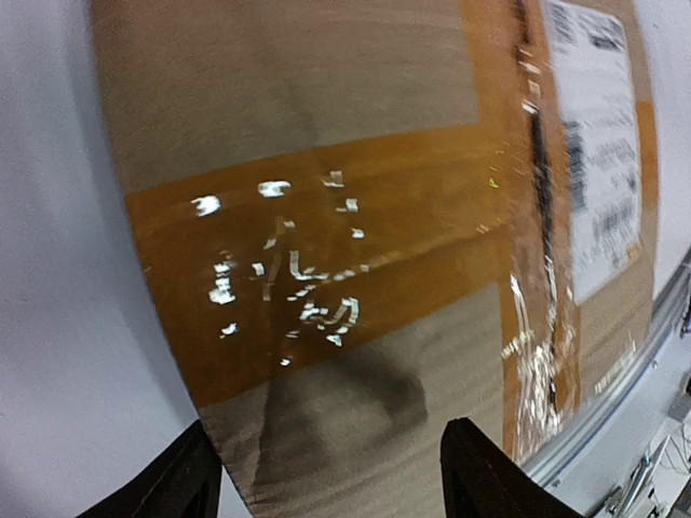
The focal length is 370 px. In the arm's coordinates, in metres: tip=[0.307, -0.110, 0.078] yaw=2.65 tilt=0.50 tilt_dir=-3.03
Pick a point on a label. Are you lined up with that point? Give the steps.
Label: at (586, 38)
Where the gripper would land: (328, 434)
Offset right in the image ≈ 0.120 m
Offset up in the image ≈ 0.140 m
Image right, in the arm's axes = (cos(yaw), sin(yaw)) = (cos(2.65), sin(2.65)) = (-0.882, 0.472)
Image up, in the arm's axes = (-sin(yaw), cos(yaw)) = (-0.472, -0.882)
Move = offset right * image right + offset up * image up = 0.120 * (-0.882, 0.472) + 0.140 * (-0.472, -0.882) = (-0.172, -0.067) m
New position = tip + move = (0.307, -0.110) + (-0.172, -0.067) = (0.135, -0.177) m
Length of the move = sqrt((-0.172)^2 + (-0.067)^2) = 0.185 m
Lined up (within 0.02 m)? 0.185 >= 0.02, so no
